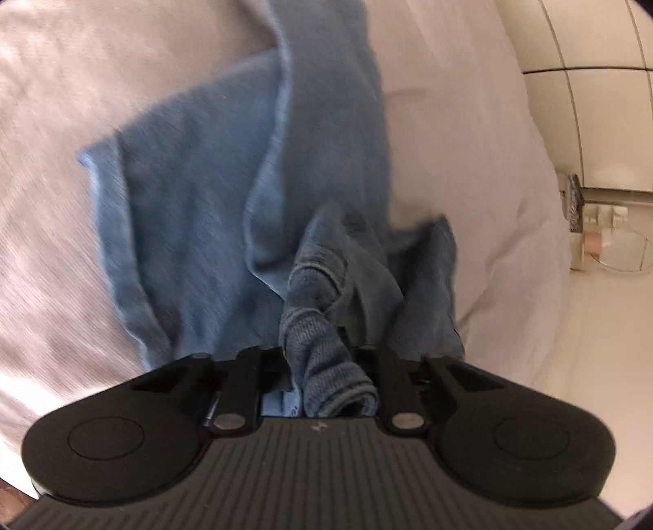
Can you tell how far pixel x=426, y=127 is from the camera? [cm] The camera is 31.0 centimetres from pixel x=426, y=127.
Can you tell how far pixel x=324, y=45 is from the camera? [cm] The camera is 17.2 centimetres from pixel x=324, y=45.
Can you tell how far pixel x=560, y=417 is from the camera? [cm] The camera is 4.8 centimetres from pixel x=560, y=417.
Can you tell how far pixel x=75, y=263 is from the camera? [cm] The camera is 11.2 centimetres from pixel x=75, y=263.
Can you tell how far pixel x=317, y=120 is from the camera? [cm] The camera is 17.8 centimetres from pixel x=317, y=120.
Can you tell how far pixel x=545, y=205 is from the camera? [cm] The camera is 65.4 centimetres from pixel x=545, y=205.
